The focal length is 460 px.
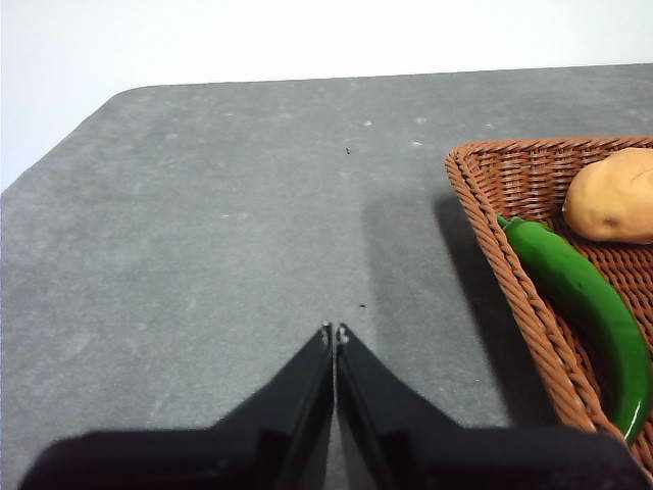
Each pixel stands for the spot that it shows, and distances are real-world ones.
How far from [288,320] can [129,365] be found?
97mm

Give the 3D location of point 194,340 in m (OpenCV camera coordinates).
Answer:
(-0.087, 0.059, 0.289)

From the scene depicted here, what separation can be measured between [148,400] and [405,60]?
0.637m

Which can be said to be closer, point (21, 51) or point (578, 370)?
point (578, 370)

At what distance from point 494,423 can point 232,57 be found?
647 millimetres

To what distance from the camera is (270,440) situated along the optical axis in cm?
6.0

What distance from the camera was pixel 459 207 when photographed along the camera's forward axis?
405 millimetres

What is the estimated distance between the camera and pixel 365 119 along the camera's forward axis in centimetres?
58.1

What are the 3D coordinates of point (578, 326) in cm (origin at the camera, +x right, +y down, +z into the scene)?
(13.7, 4.5, 26.2)

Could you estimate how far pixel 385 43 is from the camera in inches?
27.90

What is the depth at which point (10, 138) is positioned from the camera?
745mm

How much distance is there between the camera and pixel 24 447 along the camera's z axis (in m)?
0.233

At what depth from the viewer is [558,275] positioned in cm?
26.9

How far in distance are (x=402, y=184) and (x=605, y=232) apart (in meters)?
0.182

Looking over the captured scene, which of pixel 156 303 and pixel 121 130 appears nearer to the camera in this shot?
pixel 156 303

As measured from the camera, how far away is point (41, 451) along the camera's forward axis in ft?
0.759

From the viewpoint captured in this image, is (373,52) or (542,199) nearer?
(542,199)

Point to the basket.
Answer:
(520,265)

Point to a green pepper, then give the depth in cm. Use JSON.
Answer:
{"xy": [582, 307], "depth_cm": 25.4}
